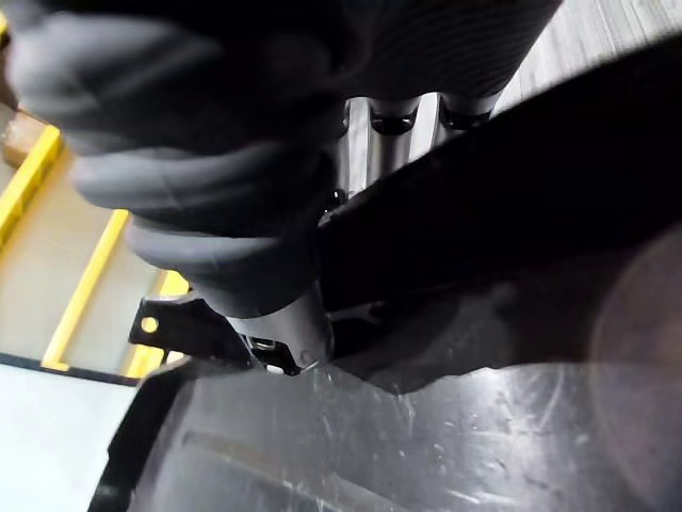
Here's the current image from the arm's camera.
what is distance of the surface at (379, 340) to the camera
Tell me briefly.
Around 0.124 meters.
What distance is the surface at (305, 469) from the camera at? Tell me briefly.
0.126 meters from the camera.
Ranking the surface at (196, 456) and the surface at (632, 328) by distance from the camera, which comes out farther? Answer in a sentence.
The surface at (196, 456) is further away.
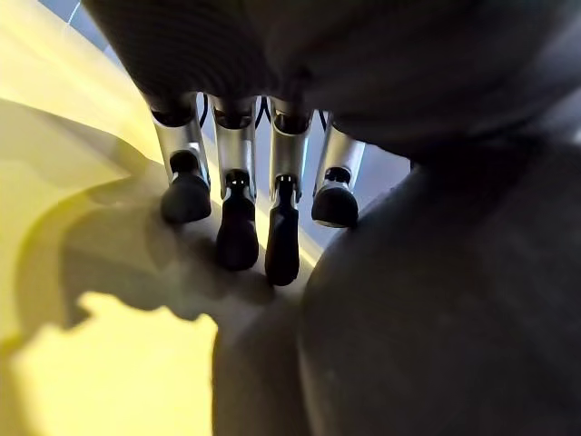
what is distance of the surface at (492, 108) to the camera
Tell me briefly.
Around 0.062 meters.
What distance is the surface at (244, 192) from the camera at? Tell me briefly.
0.124 meters from the camera.
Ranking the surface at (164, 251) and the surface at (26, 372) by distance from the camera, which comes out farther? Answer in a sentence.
The surface at (164, 251) is further away.
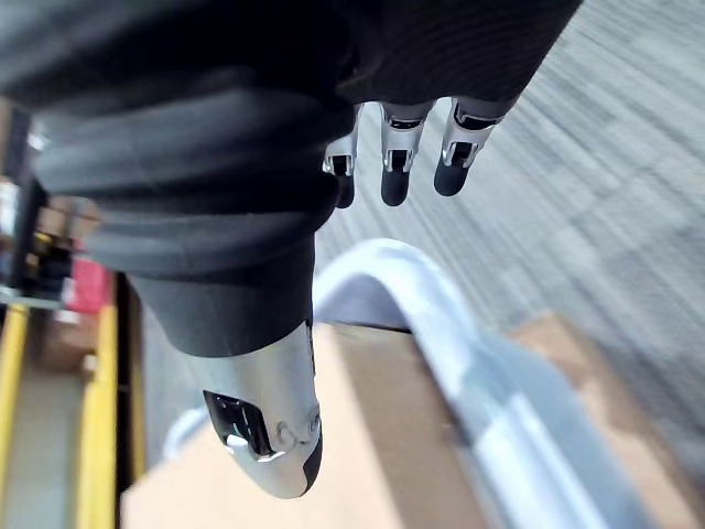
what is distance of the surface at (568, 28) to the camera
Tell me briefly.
Around 0.645 meters.
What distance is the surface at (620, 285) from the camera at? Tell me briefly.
0.512 meters from the camera.
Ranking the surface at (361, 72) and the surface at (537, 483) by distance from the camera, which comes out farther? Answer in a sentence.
The surface at (537, 483) is further away.
